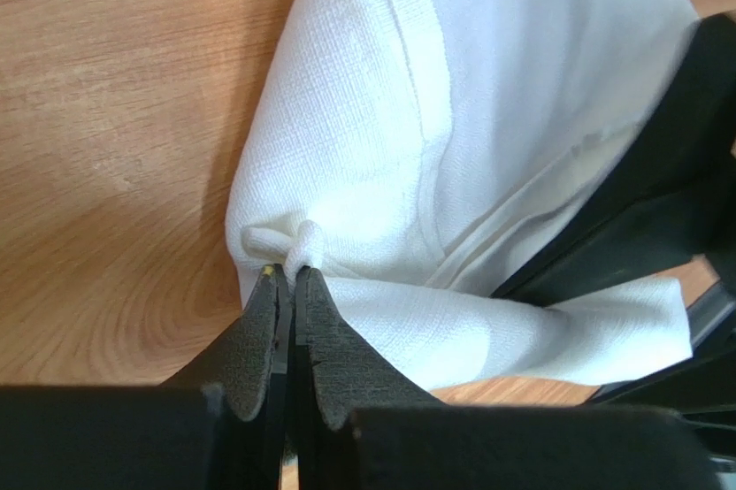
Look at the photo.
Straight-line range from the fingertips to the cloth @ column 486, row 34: one hundred fifteen millimetres.
